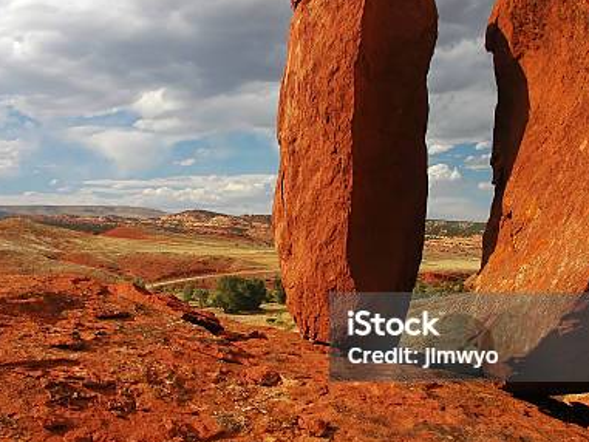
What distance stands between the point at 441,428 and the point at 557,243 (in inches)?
154

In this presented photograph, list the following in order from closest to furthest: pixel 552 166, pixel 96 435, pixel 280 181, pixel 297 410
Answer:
pixel 96 435 < pixel 297 410 < pixel 552 166 < pixel 280 181

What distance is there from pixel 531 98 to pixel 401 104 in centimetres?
259

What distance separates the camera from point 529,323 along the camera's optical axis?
10.9 m

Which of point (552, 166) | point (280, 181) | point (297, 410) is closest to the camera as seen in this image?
point (297, 410)

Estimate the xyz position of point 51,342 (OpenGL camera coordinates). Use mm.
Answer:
(-4136, -2069, -10286)

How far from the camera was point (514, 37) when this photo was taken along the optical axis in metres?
14.1

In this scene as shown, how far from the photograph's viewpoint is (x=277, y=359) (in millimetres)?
12035

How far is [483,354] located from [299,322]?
4.23 meters

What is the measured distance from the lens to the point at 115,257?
2700 inches

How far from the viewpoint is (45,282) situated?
1342 cm

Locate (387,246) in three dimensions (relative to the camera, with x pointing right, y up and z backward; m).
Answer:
(1.99, -0.55, -13.65)

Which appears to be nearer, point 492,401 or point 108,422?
point 108,422

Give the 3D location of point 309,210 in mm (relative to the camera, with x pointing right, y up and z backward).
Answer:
(329, 220, -13860)

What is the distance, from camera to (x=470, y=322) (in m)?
12.3

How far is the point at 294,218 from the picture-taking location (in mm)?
14417

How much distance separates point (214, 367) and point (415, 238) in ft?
19.4

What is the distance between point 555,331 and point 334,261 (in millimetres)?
4528

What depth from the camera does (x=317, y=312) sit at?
542 inches

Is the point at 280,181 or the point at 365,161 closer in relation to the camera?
the point at 365,161

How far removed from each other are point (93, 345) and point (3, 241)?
66.6 m

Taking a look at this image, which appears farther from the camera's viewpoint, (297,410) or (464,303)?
(464,303)

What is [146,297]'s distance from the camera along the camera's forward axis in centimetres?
1430
